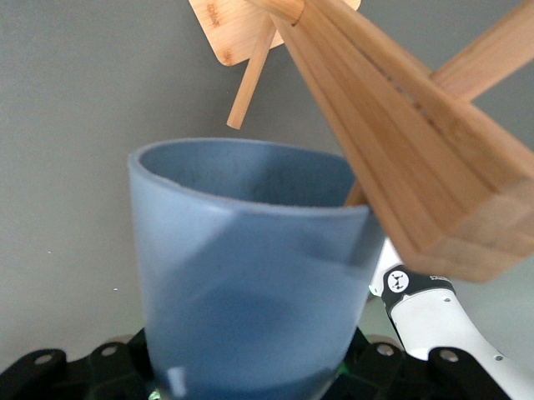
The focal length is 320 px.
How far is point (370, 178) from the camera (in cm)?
7.6
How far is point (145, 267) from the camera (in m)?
0.088
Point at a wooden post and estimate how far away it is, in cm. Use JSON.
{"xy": [400, 159], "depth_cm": 7.4}
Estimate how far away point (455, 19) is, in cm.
36.2
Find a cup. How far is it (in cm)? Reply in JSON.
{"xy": [251, 284], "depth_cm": 7.5}
